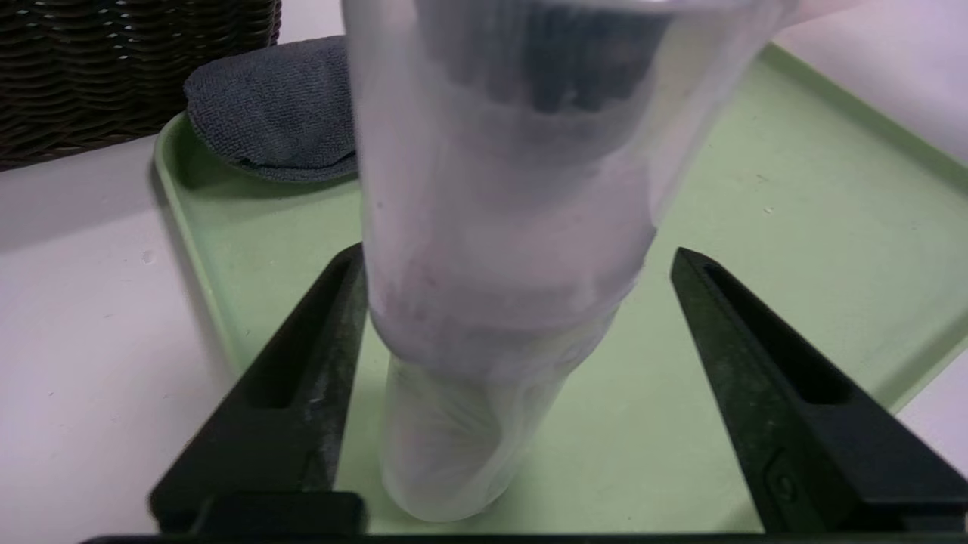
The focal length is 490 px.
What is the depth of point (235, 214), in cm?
20.5
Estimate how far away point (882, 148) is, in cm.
29.6
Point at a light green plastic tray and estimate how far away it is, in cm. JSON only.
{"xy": [821, 205], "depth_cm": 25.7}
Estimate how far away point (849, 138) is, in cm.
29.9
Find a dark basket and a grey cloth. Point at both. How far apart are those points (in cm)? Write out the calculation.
Dark basket: pixel (99, 55), depth ≈ 18.3 cm
Grey cloth: pixel (270, 106), depth ≈ 18.6 cm
Offset in the image plane ≈ 6.7 cm
Depth offset = 18.6 - 18.3 = 0.3 cm
Distance = √(offset in the image plane² + depth offset²) = √(6.7² + 0.3²) = 6.7 cm
